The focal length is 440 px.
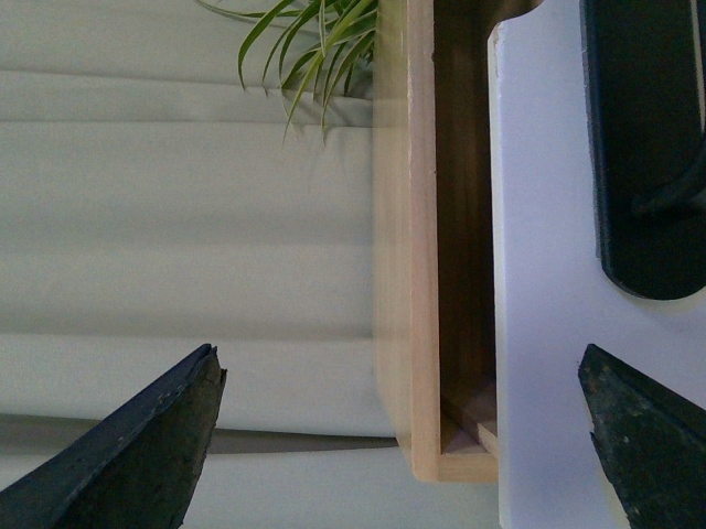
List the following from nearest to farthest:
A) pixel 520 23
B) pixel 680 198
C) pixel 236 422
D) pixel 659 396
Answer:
pixel 659 396
pixel 680 198
pixel 520 23
pixel 236 422

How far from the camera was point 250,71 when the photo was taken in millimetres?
483

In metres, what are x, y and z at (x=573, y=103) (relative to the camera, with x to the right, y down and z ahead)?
(0.062, -0.047, 0.122)

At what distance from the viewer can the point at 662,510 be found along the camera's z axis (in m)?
0.076

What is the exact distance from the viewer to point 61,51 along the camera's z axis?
0.489m

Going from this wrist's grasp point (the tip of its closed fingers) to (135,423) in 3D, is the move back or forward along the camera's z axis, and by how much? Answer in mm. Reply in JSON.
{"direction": "back", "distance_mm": 31}

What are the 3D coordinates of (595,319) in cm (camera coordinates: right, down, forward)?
(6.4, 1.3, 11.5)

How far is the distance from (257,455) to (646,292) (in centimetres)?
36.8

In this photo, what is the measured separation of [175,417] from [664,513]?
0.087 metres

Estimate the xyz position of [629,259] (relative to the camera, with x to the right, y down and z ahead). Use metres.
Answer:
(0.070, -0.003, 0.111)

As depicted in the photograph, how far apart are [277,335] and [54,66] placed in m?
0.389

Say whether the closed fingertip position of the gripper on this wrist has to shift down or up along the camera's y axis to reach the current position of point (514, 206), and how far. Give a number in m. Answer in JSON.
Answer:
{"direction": "up", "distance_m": 0.036}

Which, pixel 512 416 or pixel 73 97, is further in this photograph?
pixel 73 97

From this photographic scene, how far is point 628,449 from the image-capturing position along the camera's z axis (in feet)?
0.272

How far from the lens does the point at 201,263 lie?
0.476 metres

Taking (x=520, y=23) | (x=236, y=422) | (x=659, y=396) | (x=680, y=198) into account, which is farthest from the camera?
(x=236, y=422)

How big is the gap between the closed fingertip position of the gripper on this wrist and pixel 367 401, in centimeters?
35.0

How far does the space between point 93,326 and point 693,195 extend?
0.503 metres

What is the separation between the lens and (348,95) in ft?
1.617

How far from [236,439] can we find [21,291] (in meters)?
0.277

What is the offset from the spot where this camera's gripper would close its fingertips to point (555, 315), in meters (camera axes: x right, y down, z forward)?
(0.043, -0.007, 0.013)

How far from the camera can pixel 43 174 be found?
0.459 meters

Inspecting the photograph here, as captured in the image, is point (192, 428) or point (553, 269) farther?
point (553, 269)

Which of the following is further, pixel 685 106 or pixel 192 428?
pixel 685 106

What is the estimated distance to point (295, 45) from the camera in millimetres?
486

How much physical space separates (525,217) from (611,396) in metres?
0.051

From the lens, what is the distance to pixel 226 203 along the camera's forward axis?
0.475m
